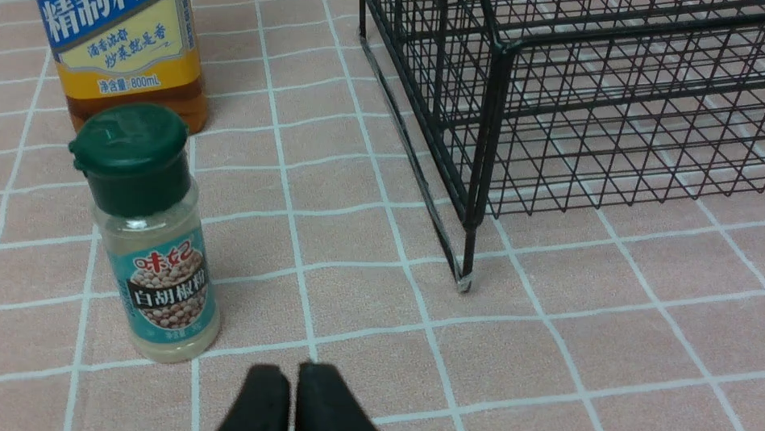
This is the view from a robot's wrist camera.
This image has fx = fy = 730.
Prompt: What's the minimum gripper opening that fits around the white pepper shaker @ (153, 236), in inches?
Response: 1.4 in

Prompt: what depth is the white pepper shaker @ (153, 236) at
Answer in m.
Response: 0.253 m

